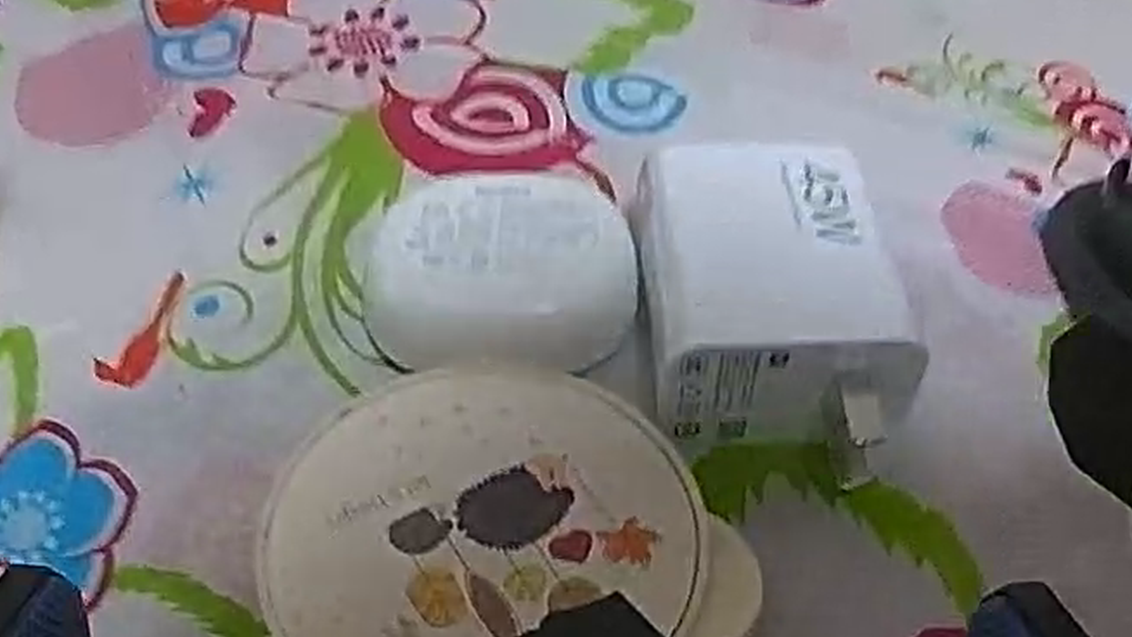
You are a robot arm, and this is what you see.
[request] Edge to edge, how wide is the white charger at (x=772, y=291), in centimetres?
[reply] 4.6 centimetres, roughly.
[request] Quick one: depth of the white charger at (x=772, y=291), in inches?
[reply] About 7.1 inches from the camera.
